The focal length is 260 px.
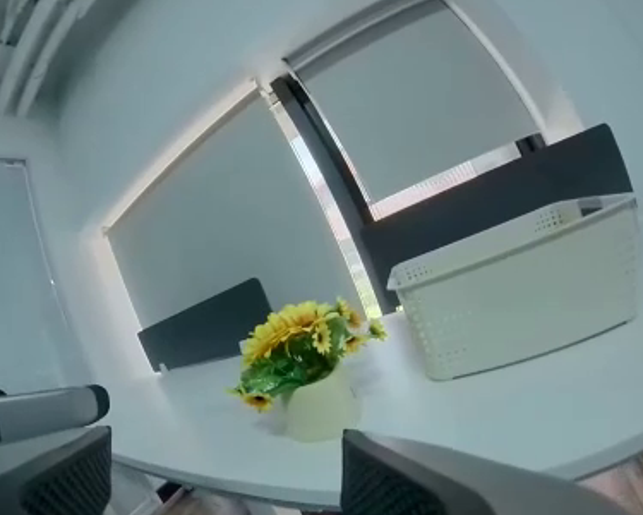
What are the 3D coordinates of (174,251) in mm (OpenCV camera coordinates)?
(-699, -50, 1120)

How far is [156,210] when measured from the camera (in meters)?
1.131

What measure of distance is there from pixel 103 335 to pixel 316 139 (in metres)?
1.454

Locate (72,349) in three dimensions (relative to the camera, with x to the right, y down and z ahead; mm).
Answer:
(-1244, 441, 857)

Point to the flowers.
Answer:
[302,344]

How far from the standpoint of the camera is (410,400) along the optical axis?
1.037 feet

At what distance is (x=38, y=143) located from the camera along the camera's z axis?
3.346ft

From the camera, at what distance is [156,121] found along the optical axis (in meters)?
0.950

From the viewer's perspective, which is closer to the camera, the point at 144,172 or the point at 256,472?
the point at 256,472

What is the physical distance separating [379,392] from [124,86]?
5.363ft

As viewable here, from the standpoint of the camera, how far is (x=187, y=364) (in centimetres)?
94.7

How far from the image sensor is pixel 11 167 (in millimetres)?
818

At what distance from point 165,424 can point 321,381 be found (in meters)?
0.417

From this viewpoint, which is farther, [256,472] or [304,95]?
[304,95]

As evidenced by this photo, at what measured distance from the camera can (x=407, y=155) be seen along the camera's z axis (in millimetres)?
913

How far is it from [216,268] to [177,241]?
0.265 metres

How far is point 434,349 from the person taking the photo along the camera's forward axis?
329mm

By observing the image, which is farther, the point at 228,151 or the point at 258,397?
the point at 228,151
